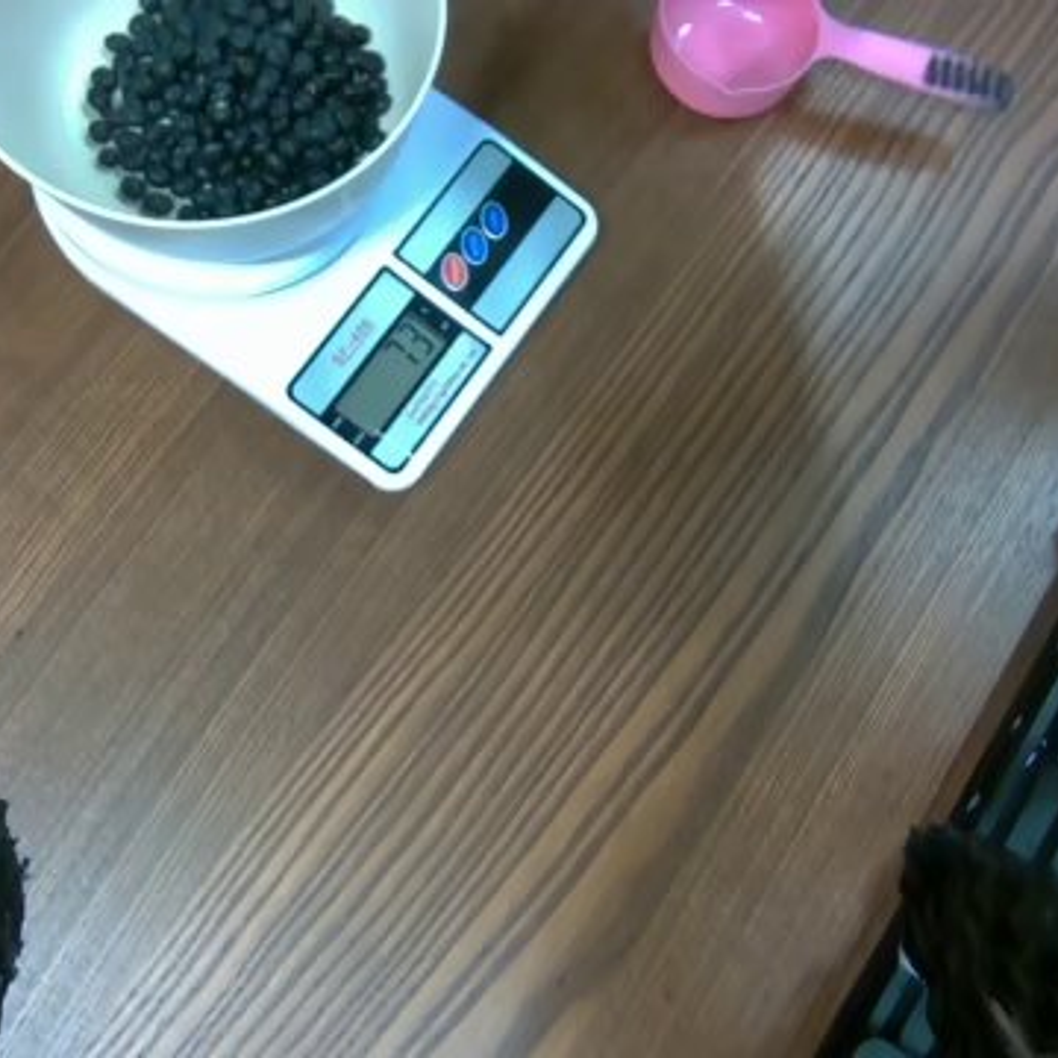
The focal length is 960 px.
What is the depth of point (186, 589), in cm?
37.8
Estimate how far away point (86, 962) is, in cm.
35.2
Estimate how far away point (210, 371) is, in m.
0.392
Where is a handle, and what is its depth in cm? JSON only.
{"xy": [936, 72], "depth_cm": 42.2}
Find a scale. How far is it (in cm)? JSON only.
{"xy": [368, 327], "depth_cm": 38.0}
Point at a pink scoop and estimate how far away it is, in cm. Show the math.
Location: (733, 45)
Endpoints: (653, 58), (974, 58)
Size in the image = 974 − 653 = 321 px
Actual size ≈ 14.7 cm
Distance from the camera = focal length × actual size / size in the image = 960 × 14.7 / 321 = 44.0 cm
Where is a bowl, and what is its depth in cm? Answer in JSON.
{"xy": [16, 45], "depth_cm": 33.6}
